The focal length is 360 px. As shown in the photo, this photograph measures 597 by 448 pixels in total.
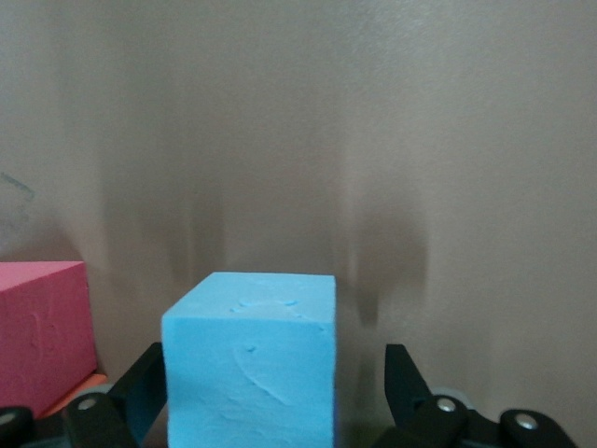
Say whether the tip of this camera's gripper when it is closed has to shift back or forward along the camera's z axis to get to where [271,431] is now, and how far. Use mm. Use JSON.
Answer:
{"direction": "back", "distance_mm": 46}

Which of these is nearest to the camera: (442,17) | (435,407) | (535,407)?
(435,407)

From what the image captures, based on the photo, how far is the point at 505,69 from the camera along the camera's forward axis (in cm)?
15.7

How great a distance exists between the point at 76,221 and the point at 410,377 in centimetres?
17.2

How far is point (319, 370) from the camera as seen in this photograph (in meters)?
0.11

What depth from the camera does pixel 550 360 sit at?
173 mm

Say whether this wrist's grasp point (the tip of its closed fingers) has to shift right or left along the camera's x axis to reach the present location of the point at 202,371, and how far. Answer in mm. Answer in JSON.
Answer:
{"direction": "left", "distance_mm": 22}

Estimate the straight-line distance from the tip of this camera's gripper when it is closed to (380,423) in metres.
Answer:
0.07

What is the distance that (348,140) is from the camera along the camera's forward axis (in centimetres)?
16.7

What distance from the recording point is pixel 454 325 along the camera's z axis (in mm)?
174

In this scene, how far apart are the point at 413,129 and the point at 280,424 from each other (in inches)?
5.19

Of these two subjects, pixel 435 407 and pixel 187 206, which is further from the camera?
pixel 187 206

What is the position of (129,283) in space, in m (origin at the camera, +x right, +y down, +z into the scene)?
(-0.089, 0.028, 0.185)

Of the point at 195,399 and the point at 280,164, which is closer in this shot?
the point at 195,399

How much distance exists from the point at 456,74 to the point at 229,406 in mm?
162

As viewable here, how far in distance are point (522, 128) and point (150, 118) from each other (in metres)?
0.17

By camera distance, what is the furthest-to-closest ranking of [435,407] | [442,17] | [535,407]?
[535,407] → [442,17] → [435,407]

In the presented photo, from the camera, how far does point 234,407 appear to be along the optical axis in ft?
0.39

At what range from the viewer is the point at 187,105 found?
0.558 feet

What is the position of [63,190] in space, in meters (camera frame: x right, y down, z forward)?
(-0.120, -0.019, 0.181)

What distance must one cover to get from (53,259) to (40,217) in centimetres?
2.2

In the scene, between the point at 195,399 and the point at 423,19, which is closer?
the point at 195,399

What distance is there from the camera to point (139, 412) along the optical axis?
0.397ft

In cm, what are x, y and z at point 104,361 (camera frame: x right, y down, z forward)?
(-10.5, 7.2, 19.2)

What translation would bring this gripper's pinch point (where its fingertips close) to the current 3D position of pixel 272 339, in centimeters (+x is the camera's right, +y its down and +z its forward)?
(0.1, -2.7, -5.1)

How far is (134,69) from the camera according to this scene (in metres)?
0.17

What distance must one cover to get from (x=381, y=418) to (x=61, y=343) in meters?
0.16
